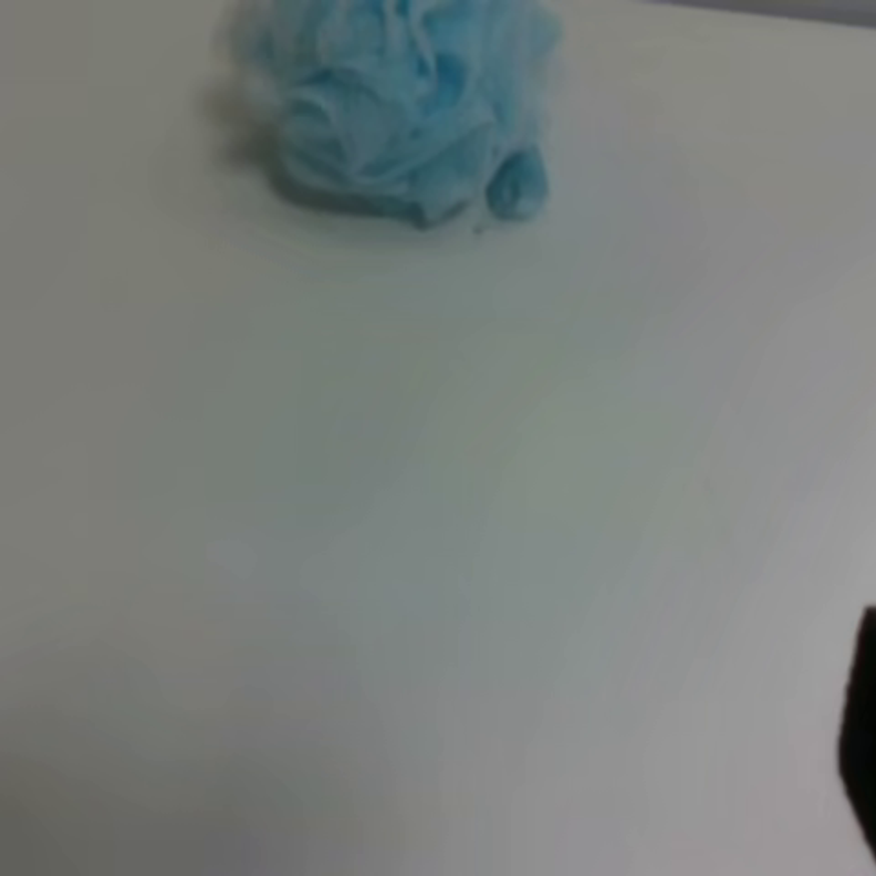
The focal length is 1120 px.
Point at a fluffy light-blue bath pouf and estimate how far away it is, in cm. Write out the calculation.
Location: (404, 101)
Edges: (269, 112), (539, 112)
Apparent size = 539 - 269 = 270 px
Real size ≈ 12.2 cm
Depth = focal length × real size / apparent size = 1120 × 12.2 / 270 = 50.6 cm
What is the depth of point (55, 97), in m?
0.587
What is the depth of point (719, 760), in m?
0.376
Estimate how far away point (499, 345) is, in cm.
48.5
